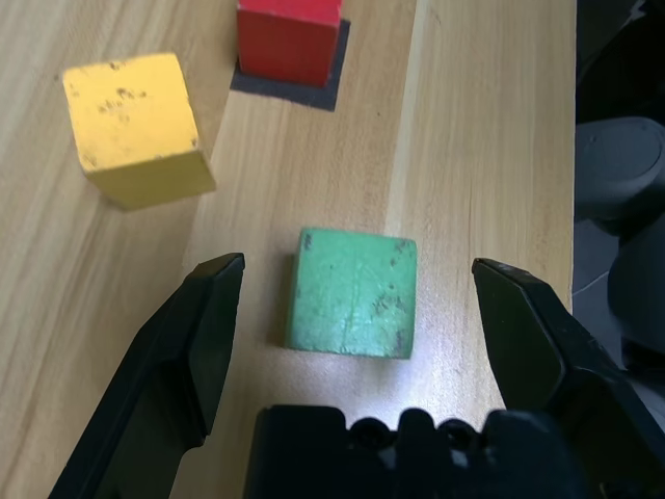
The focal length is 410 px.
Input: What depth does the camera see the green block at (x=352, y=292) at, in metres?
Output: 0.128 meters
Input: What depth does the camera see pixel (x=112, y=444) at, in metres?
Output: 0.061 meters
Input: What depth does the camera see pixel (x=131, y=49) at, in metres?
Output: 0.183 meters
